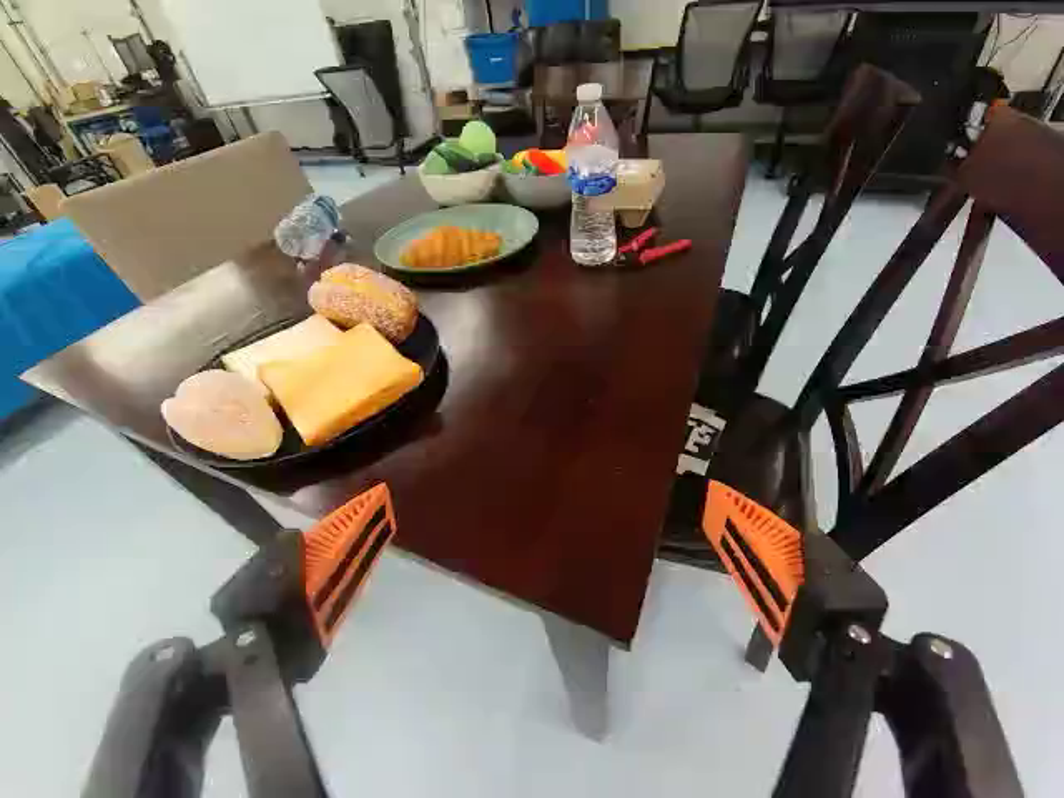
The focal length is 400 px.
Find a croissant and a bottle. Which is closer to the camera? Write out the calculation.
Croissant: pixel (449, 245), depth ≈ 55.0 cm
Bottle: pixel (592, 137), depth ≈ 43.9 cm
Comparison: 43.9 < 55.0
Answer: bottle
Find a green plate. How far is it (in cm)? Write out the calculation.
Location: (516, 223)
Edge pixels: (374, 253), (538, 225)
Size in pixels = √((538 − 374)² + (253 − 225)²) = 166 px
Actual size ≈ 25.3 cm
Distance from the camera = focal length × actual size / size in pixels = 400 × 25.3 / 166 = 61.0 cm
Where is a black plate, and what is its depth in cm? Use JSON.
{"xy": [419, 348], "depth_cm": 42.5}
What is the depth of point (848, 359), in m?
0.634
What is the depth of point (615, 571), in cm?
24.2
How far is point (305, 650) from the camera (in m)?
0.116
